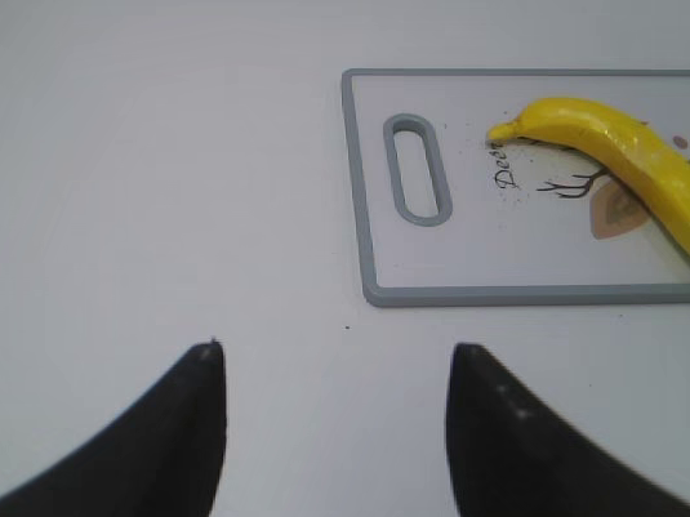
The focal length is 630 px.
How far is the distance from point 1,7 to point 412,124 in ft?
1.249

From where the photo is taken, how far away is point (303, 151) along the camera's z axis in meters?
0.469

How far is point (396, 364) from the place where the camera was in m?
0.373

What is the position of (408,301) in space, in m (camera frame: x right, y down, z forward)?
(0.039, 0.026, 0.393)

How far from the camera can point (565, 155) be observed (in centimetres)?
47.9

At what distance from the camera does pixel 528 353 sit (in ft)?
1.266

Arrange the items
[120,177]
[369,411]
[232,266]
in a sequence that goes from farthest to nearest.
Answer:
[120,177] → [232,266] → [369,411]

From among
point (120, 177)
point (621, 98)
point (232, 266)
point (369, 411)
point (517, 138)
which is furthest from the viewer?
point (621, 98)

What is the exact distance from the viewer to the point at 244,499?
32.2cm

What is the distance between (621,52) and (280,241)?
0.372 m

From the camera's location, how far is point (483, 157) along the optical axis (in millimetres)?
471

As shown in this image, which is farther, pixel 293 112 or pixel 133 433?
pixel 293 112

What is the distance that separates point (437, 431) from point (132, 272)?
0.676 feet

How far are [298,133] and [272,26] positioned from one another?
0.141m

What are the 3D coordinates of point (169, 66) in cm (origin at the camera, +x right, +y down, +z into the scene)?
(-14.6, -16.0, 51.5)

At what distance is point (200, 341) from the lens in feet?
1.216

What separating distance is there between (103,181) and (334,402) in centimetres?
22.6

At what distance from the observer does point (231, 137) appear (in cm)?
47.1

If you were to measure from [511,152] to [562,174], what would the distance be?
40mm

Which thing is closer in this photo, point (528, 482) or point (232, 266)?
point (528, 482)

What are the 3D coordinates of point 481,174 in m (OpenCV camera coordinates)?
(0.099, -0.061, 0.461)

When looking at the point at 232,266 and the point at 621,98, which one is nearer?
the point at 232,266

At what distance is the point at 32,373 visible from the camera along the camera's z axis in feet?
1.152
